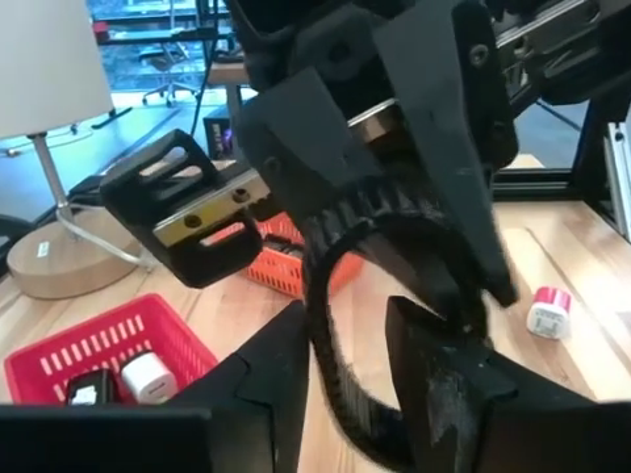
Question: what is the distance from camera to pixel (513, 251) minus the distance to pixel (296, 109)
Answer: roughly 36.6 cm

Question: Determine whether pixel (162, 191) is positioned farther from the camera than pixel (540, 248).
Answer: no

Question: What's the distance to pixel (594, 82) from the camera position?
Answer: roughly 14.5 cm

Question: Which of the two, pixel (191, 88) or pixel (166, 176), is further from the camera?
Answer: pixel (191, 88)

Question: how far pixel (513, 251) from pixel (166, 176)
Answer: roughly 43.3 cm

